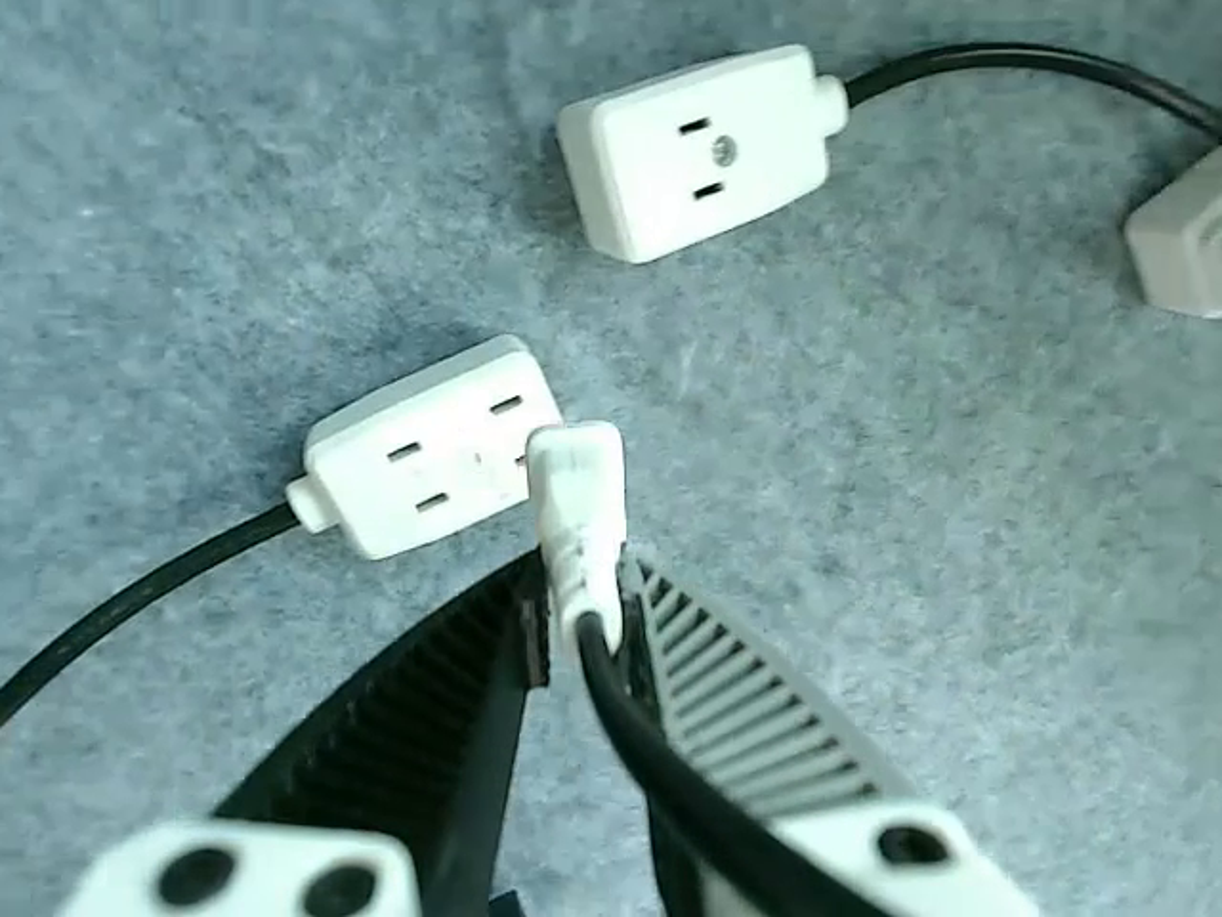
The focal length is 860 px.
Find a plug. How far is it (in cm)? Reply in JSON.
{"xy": [680, 157], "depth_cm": 16.2}
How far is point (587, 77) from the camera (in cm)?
17.5
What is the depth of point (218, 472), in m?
0.18
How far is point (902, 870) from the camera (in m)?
0.07
